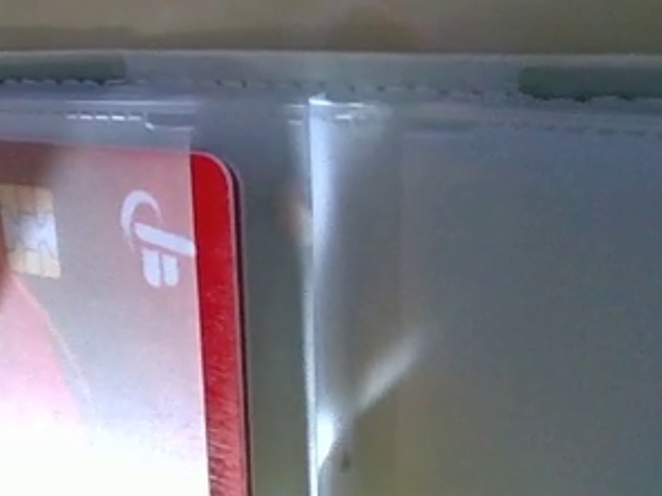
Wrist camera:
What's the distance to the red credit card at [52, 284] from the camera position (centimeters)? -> It's 9.8 cm away.
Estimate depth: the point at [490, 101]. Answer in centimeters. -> Roughly 7.7 cm.
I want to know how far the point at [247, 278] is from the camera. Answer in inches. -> Somewhere near 3.4 in.
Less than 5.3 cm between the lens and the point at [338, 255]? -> no
